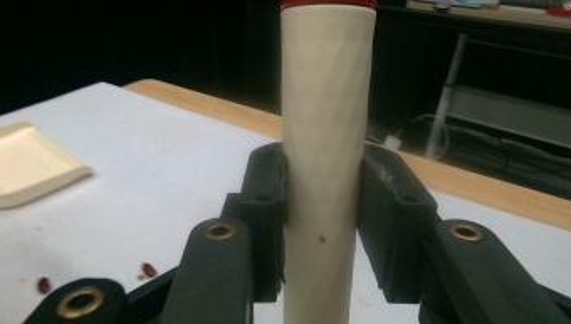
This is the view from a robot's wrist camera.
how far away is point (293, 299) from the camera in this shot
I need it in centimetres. 11.3 centimetres
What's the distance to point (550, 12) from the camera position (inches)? 40.5 inches
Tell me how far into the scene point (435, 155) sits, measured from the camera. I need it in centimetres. 163.1 centimetres
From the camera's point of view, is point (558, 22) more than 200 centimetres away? no
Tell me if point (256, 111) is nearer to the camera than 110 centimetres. yes
